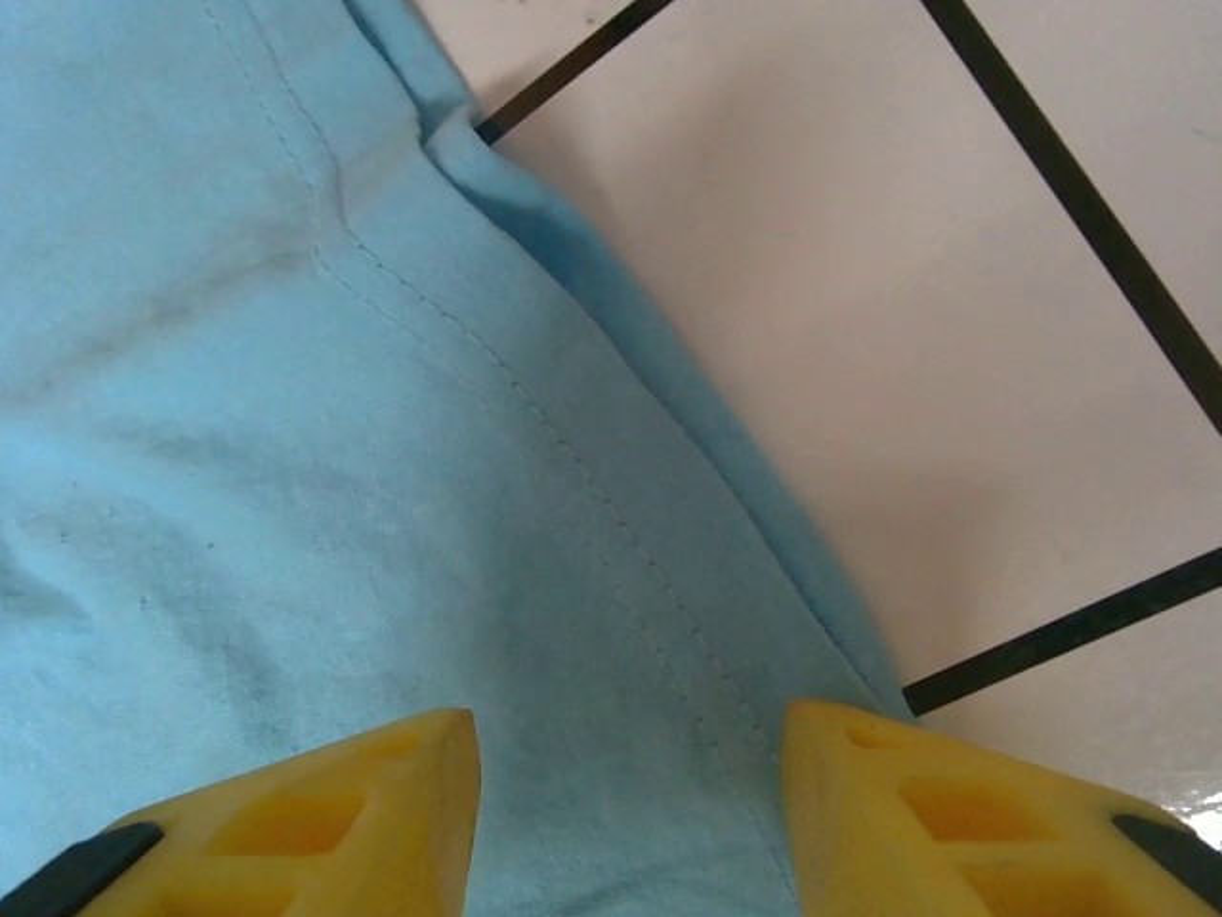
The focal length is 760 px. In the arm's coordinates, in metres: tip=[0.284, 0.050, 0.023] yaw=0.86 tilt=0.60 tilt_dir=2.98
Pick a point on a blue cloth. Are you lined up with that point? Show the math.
Blue cloth: pixel (363, 453)
Spot straight below the gripper: (658, 715)
Offset right in the picture ≈ -0.047 m
Offset up in the picture ≈ 0.038 m
Picture right, in the arm's axes = (cos(yaw), sin(yaw)) = (cos(0.86), sin(0.86)) = (0.652, 0.758)
Picture up, in the arm's axes = (-sin(yaw), cos(yaw)) = (-0.758, 0.652)
Move = offset right * picture right + offset up * picture up = -0.047 * (0.652, 0.758) + 0.038 * (-0.758, 0.652) = (-0.059, -0.011) m
New position = tip + move = (0.284, 0.050) + (-0.059, -0.011) = (0.225, 0.039) m
Length of the move = sqrt((-0.059)^2 + (-0.011)^2) = 0.060 m
Lined up (within 0.02 m)? 0.060 >= 0.02, so no
